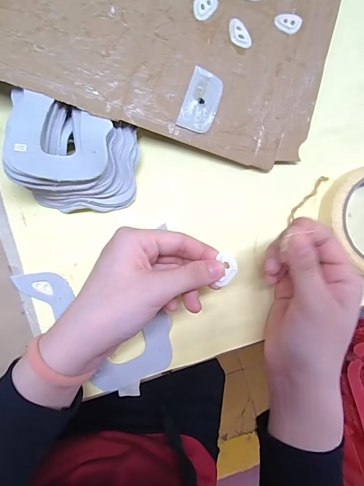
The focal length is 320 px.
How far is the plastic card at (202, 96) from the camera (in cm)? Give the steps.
Endpoints: (211, 73), (191, 131)
True size ~ 5.2 cm
Apparent size = sqrt((211 - 191)**2 + (131 - 73)**2) = 61 px
Depth = focal length * true size / apparent size = 320 * 5.2 / 61 = 27.3 cm
